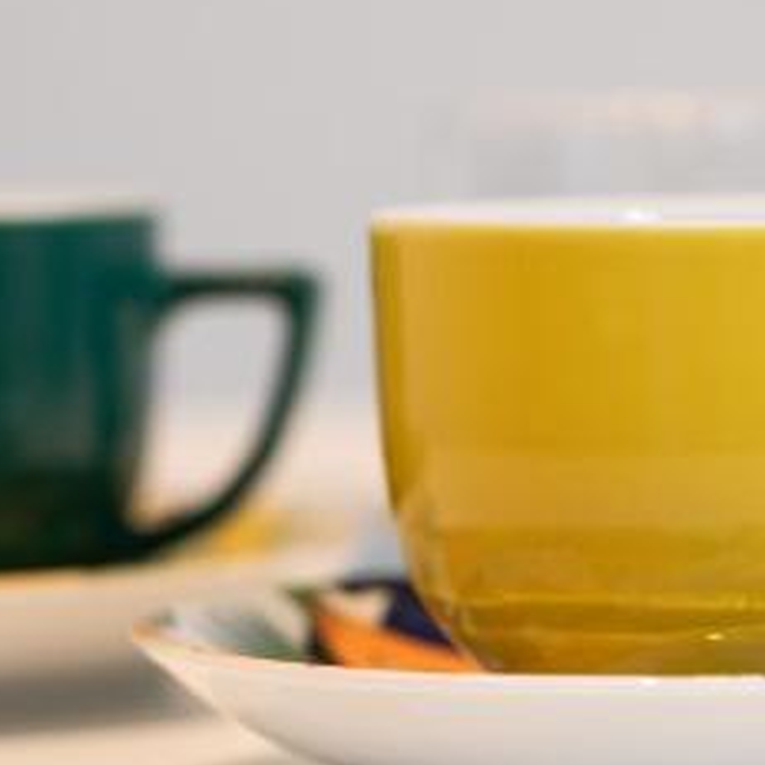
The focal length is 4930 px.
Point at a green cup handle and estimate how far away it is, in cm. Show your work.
Location: (279, 399)
Edges: (206, 524), (273, 273)
Size in the image = √((273 - 206)² + (524 - 273)²) = 260 px
True size ≈ 4.0 cm
Distance from the camera = focal length · true size / size in the image = 4930 · 4.0 / 260 = 75.8 cm
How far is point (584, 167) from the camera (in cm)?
83.9
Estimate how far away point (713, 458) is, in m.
0.56
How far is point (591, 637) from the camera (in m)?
0.57
